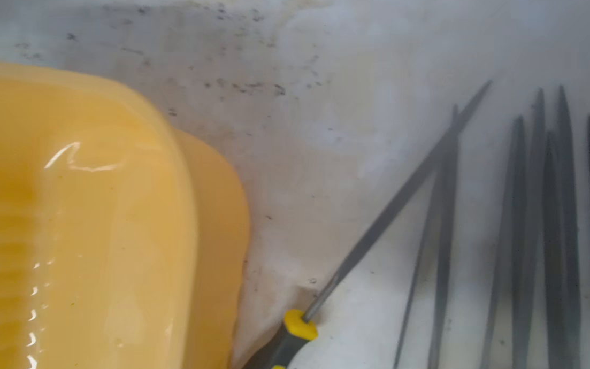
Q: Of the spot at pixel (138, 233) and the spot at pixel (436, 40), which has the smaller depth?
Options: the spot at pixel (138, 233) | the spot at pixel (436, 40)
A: the spot at pixel (436, 40)
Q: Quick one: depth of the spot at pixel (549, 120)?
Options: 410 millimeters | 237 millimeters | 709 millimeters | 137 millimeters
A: 137 millimeters
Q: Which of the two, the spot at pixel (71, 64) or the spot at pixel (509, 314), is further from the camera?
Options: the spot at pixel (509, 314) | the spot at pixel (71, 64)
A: the spot at pixel (71, 64)
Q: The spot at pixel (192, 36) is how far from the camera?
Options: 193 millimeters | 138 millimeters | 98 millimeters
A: 193 millimeters
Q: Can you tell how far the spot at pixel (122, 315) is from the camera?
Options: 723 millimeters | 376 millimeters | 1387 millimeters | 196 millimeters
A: 196 millimeters
